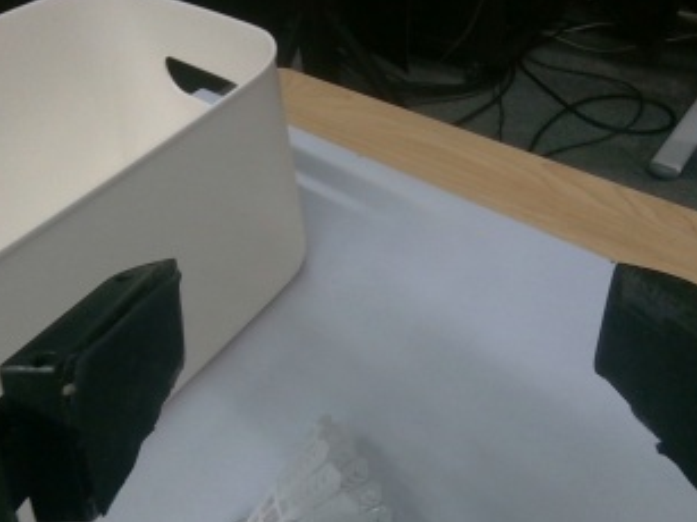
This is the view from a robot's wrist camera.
Operator: Where along the depth axis is the spot at (384, 91), counting from the camera?
(A) 10.1 feet
(B) 4.7 feet
(C) 45.5 feet
(D) 21.4 feet
Robot: B
Operator: What distance is the spot at (484, 85) from the camera at?
(A) 5.2 feet
(B) 3.4 feet
Robot: A
Operator: Need the closer of the bin near (73, 205) and the spot at (119, 382) to the camera.
(A) the bin near (73, 205)
(B) the spot at (119, 382)
Robot: B
Operator: Next: the spot at (414, 57) or the spot at (459, 32), which is closer to the camera?
(A) the spot at (414, 57)
(B) the spot at (459, 32)
Robot: B
Operator: Checking: how far is the spot at (614, 164) from my camera right now?
(A) 16.5 feet
(B) 8.4 feet
(C) 4.3 feet
Robot: C
Operator: Find the distance between the spot at (387, 414) and the camera.
(A) 3.1 feet
(B) 1.6 feet
(C) 5.9 feet
(D) 0.8 feet
Robot: D
Operator: Measure how far the bin near (73, 205) and the spot at (459, 32) are from each other.
(A) 7.8 feet
(B) 4.6 feet
Robot: B
